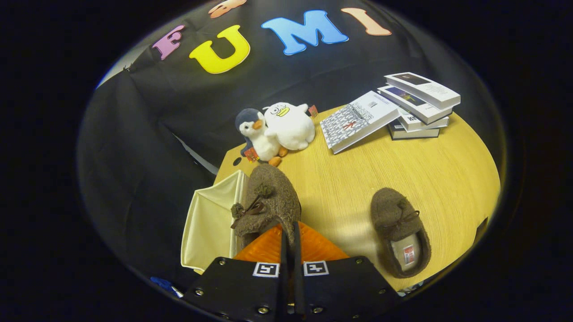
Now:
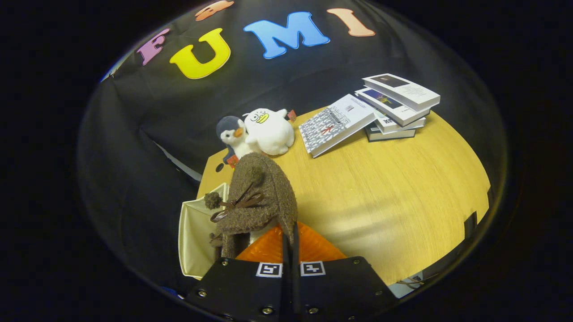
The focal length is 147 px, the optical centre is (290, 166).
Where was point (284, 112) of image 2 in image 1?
[305, 106]
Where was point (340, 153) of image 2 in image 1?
[362, 150]
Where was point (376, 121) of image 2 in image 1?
[399, 118]
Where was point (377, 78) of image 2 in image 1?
[398, 76]
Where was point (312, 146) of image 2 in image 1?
[333, 141]
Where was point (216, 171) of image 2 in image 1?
[234, 164]
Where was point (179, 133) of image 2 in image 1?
[199, 126]
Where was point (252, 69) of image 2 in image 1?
[273, 64]
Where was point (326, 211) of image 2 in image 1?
[343, 209]
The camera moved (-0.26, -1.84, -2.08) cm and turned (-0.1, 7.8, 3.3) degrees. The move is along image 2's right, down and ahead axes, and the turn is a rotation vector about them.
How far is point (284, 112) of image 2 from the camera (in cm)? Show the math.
In image 1: (305, 106)
Lens distortion: too large to triangulate
Depth by eye ≈ 51.8 cm
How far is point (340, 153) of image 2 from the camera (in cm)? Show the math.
In image 1: (362, 150)
Lens distortion: too large to triangulate
Depth by eye ≈ 43.0 cm
